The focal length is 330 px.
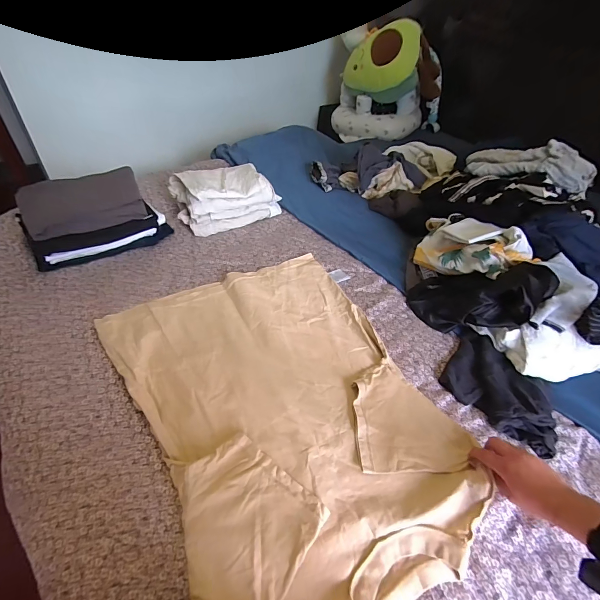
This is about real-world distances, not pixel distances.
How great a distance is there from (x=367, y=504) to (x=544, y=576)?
0.27 metres

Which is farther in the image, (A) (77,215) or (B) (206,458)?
(A) (77,215)

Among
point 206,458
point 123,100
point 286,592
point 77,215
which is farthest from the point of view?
point 123,100

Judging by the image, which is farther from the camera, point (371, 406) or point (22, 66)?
point (22, 66)

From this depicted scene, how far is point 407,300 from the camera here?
2.683ft

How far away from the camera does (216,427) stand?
0.56 meters

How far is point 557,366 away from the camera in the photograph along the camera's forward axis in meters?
0.66

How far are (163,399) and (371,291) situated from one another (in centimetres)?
53.6

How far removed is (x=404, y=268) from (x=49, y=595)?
89.6 centimetres

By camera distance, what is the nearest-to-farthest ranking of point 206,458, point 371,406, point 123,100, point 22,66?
point 206,458
point 371,406
point 22,66
point 123,100

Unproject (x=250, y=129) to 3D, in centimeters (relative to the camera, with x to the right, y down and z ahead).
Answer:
(-28.6, -98.3, 187.9)

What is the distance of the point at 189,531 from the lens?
0.45 m

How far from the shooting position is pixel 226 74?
167.9cm

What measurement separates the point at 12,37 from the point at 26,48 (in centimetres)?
4.4

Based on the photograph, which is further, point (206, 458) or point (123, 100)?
point (123, 100)

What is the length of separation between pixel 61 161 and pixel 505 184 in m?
1.67

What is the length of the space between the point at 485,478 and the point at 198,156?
1935mm

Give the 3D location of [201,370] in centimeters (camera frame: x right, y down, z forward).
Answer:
(-18.8, 13.4, 62.4)

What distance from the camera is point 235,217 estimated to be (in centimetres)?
94.3

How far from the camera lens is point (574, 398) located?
2.120 ft

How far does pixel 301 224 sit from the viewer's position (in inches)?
39.37

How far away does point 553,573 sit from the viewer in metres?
0.48

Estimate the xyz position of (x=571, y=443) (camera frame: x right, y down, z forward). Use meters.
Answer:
(0.503, 0.266, 0.604)
